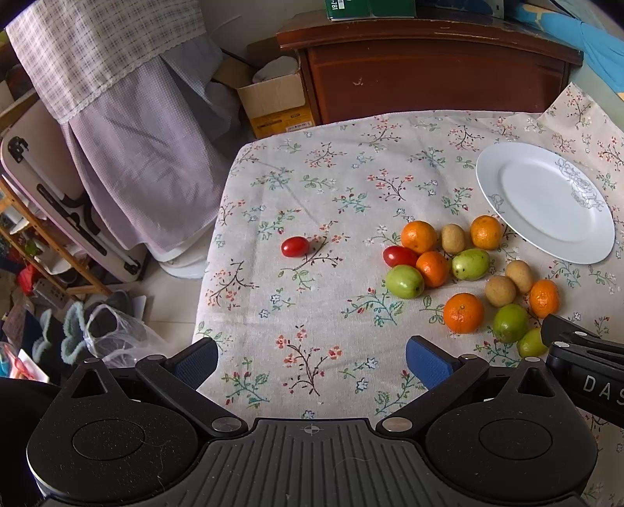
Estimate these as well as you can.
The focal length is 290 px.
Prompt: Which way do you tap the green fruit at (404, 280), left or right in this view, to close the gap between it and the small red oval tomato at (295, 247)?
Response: Left.

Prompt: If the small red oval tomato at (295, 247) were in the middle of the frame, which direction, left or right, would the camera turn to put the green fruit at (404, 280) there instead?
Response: Right.

